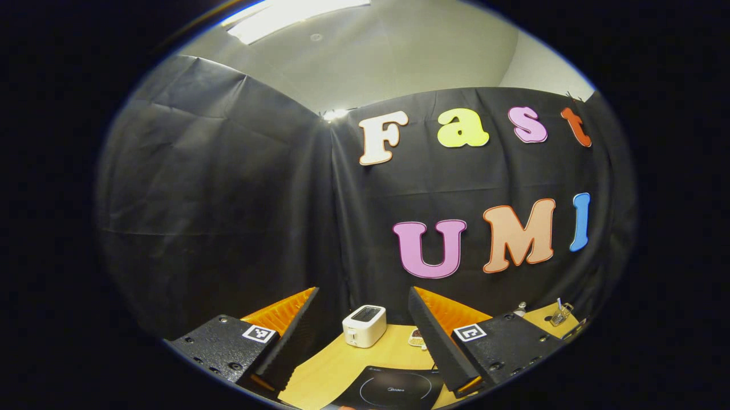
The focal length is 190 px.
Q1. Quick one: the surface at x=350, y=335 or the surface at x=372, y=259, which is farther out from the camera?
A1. the surface at x=372, y=259

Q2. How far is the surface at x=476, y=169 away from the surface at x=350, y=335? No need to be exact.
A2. 84 cm

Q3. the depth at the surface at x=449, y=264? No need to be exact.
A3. 60 cm

